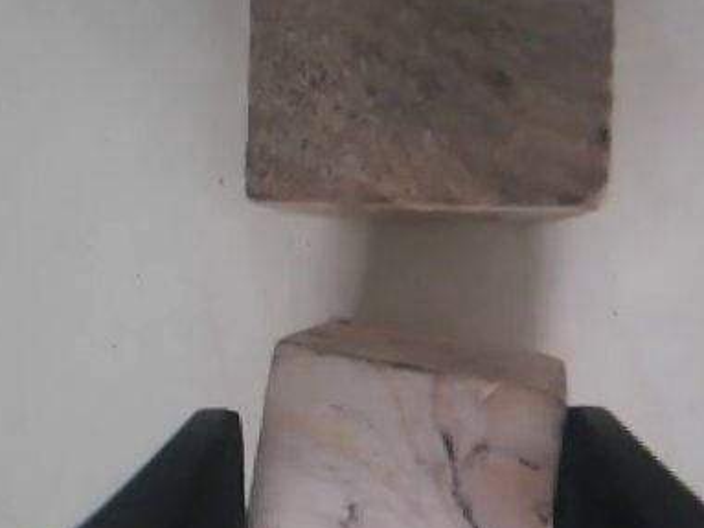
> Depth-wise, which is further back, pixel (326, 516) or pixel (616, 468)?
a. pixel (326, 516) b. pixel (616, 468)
a
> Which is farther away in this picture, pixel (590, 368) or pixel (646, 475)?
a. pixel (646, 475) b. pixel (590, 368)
b
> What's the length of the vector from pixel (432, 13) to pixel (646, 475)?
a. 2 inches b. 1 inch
a
